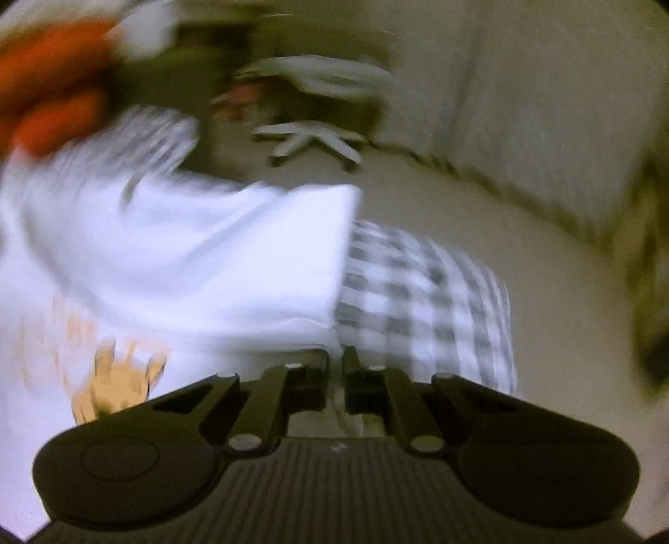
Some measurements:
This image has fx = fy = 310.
Quick one: depth of the white garment @ (200, 268)? Answer in inches.
Estimated at 7.8 inches.
Answer this for the image: pixel (477, 134) closer to the camera than pixel (266, 40)?
No
which one is more distant pixel (450, 26) or pixel (461, 170)
That's pixel (461, 170).
Tell me the distance from the viewpoint to pixel (252, 138). Answer in inches.
Around 57.5 inches.
